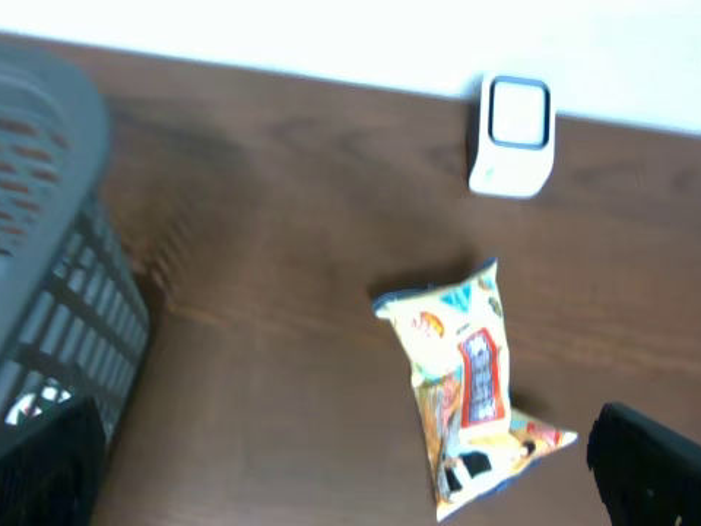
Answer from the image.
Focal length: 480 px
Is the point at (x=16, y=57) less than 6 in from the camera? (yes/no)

No

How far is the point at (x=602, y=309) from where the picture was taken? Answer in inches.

Estimated at 20.4 in.

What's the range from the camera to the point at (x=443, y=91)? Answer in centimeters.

Somewhere near 62.0 cm.

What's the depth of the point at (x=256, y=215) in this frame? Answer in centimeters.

The point at (x=256, y=215) sits about 52.7 cm away.

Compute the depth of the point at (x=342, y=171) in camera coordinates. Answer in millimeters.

That's 562 mm.

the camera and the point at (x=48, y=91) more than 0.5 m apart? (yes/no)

No

